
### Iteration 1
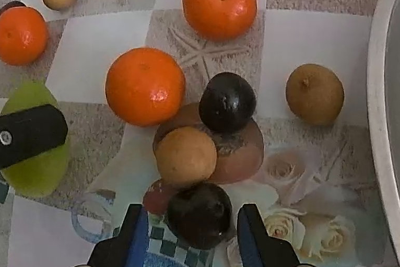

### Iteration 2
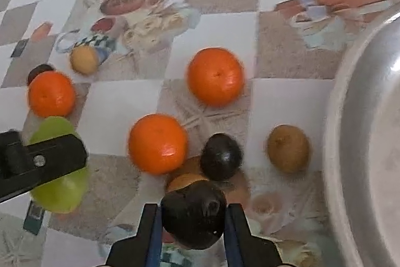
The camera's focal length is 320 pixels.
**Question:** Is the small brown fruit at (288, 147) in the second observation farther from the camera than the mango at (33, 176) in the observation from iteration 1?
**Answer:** Yes.

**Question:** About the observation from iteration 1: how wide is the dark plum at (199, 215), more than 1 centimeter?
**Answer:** Yes.

